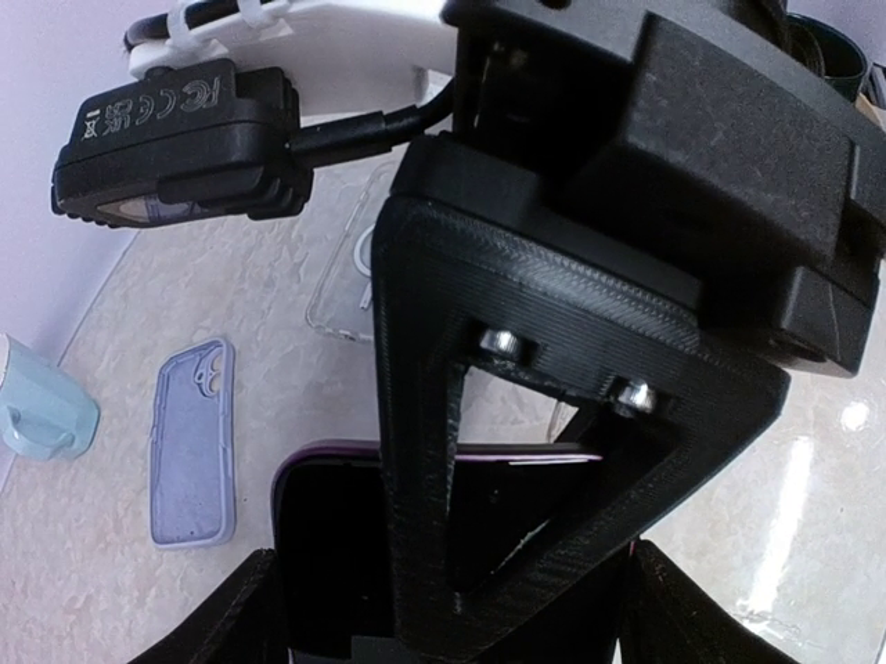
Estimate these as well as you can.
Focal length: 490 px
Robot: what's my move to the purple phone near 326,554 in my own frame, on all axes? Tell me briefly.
The fingertips need to go 1.0 inches left, 0.4 inches up and 0.1 inches back.
